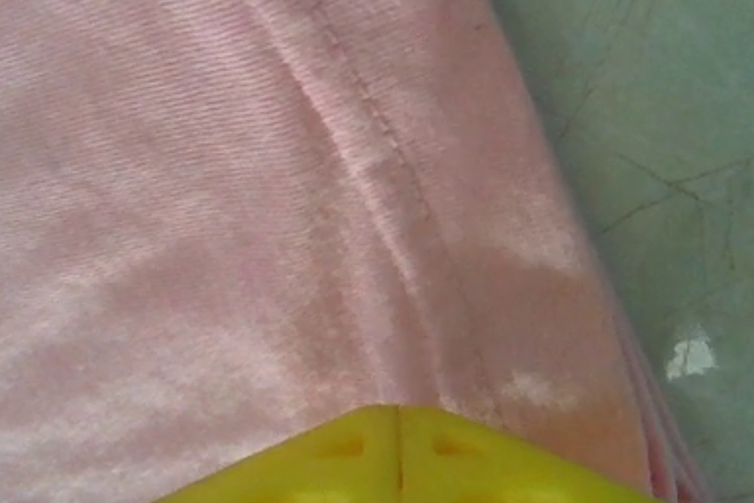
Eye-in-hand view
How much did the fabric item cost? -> Can't tell from the photo.
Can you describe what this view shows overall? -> A soft, slightly shiny pink cloth with a stitched seam fills most of the view, lying on a grey-green surface marked with scratches. Yellow gripper parts reach in from the bottom edge.
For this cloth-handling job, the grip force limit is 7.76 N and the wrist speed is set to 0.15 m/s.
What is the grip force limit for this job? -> The grip force limit is 7.76 N.
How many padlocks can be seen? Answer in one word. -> Zero
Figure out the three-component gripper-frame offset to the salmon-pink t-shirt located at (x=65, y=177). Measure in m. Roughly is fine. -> 0.04 left, 0.02 up, 0.02 forward
